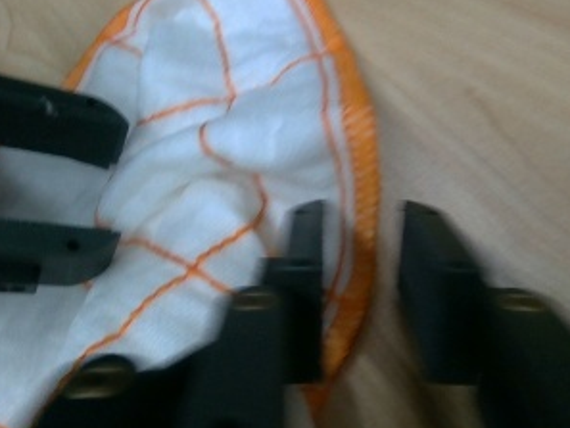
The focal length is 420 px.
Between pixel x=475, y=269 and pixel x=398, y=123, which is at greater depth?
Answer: pixel x=398, y=123
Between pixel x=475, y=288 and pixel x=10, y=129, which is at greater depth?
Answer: pixel x=10, y=129
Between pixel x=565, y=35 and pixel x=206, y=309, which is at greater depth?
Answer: pixel x=565, y=35
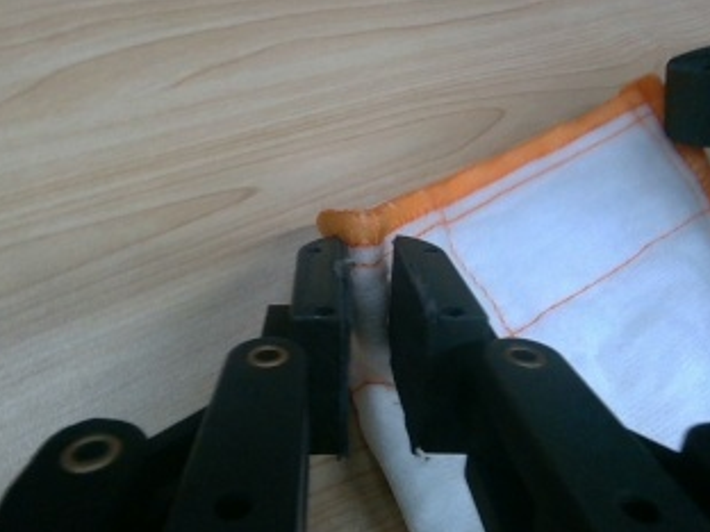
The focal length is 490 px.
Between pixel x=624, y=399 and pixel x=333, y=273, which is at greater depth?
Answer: pixel x=624, y=399
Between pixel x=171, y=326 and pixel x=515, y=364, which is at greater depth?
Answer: pixel x=171, y=326
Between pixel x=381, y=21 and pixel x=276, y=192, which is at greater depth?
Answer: pixel x=381, y=21
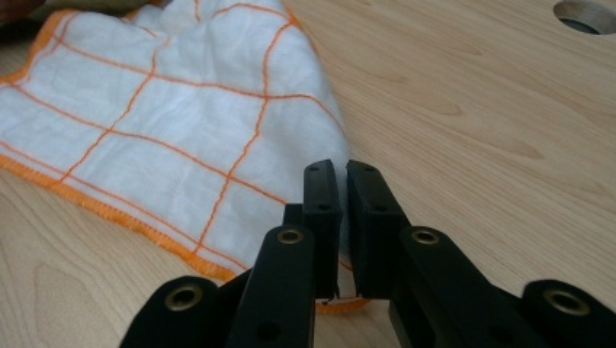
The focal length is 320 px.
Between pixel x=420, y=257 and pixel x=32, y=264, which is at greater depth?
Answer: pixel x=32, y=264
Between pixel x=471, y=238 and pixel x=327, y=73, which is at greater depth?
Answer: pixel x=327, y=73
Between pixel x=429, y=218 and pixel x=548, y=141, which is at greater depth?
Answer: pixel x=548, y=141
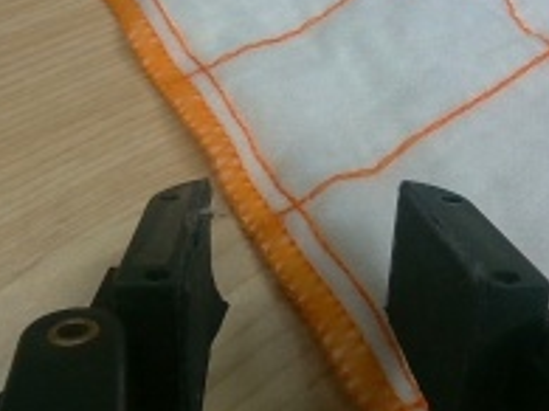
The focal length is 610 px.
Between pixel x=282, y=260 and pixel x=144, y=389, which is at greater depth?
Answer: pixel x=282, y=260
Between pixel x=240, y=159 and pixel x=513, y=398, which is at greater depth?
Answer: pixel x=240, y=159
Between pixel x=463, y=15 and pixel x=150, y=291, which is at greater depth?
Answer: pixel x=463, y=15
